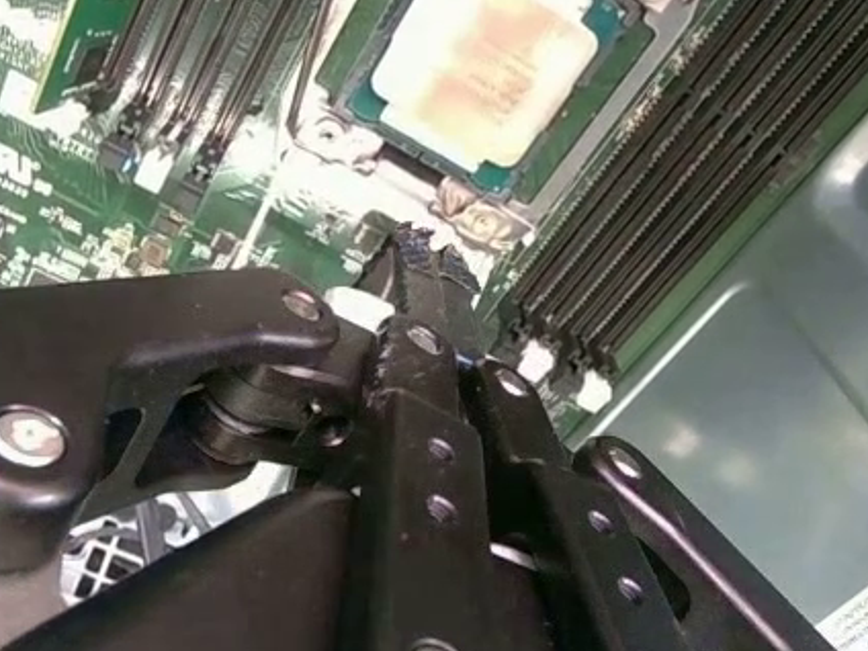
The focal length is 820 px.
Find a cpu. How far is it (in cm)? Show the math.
Location: (496, 46)
Opposite edges: (408, 6), (561, 108)
Apparent size = sqrt((561 - 408)^2 + (108 - 6)^2) = 184 px
Real size: about 4.4 cm
Depth = focal length * real size / apparent size = 820 * 4.4 / 184 = 19.6 cm
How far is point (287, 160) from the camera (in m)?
0.209
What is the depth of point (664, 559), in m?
0.108
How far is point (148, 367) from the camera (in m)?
0.089
